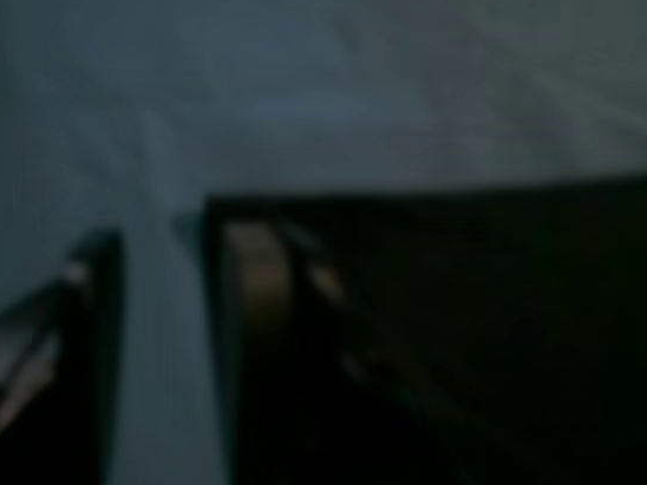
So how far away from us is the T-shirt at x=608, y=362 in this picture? 27.2cm
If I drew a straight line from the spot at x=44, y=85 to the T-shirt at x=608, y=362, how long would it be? 25.5cm
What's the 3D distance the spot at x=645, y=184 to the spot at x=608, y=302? 6.1cm
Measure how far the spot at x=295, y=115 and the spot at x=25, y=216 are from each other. 12.2cm
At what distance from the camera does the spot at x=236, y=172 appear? 26.9cm
